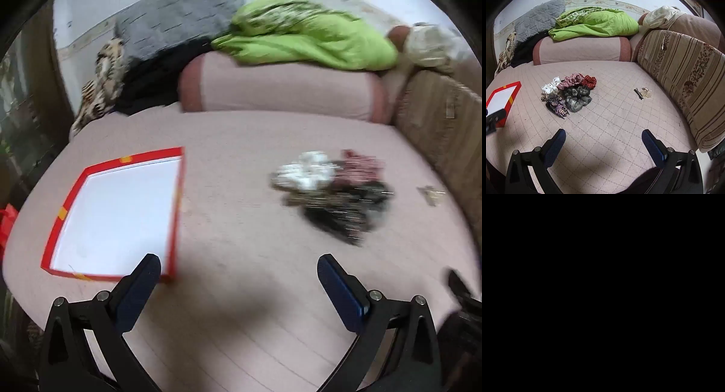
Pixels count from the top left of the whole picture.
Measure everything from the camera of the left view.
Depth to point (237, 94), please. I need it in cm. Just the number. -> 54.7
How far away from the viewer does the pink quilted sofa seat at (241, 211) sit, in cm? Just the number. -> 26.9
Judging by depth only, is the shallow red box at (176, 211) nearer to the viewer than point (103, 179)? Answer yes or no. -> yes
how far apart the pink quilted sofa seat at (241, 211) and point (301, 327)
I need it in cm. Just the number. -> 17.7
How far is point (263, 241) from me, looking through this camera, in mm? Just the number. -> 233
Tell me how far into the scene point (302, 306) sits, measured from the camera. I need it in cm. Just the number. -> 16.9
